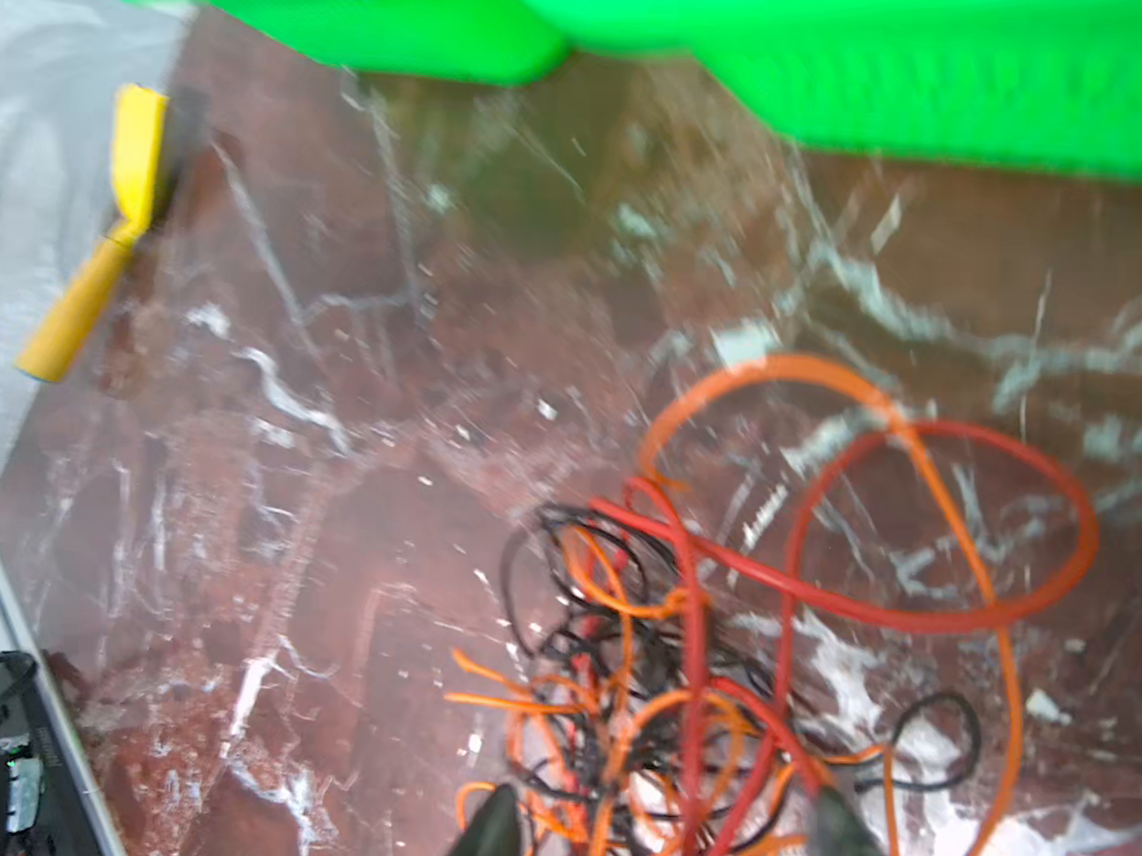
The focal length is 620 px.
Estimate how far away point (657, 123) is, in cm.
22.9
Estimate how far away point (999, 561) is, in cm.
15.2
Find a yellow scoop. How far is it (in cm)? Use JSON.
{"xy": [138, 133], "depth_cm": 41.3}
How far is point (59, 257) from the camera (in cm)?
51.7
